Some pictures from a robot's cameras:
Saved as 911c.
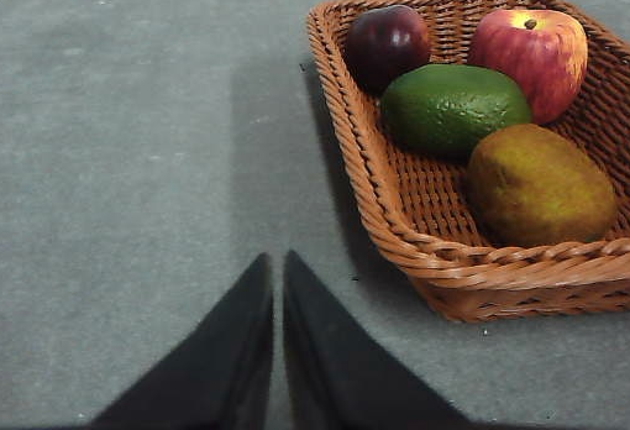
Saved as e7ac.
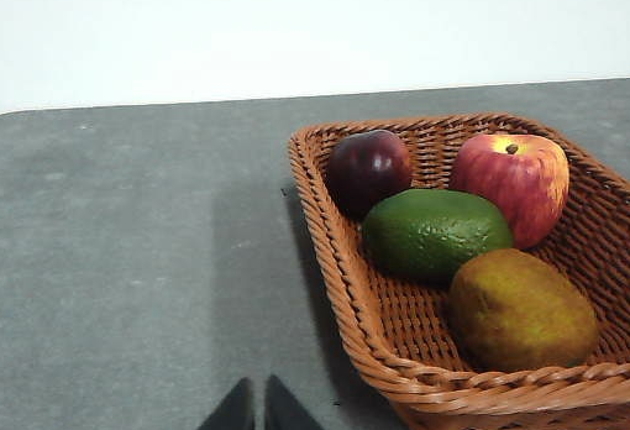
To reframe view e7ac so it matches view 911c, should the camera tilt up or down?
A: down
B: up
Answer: A
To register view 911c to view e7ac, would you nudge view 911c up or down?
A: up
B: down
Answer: B
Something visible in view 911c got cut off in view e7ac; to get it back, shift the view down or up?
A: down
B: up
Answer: A
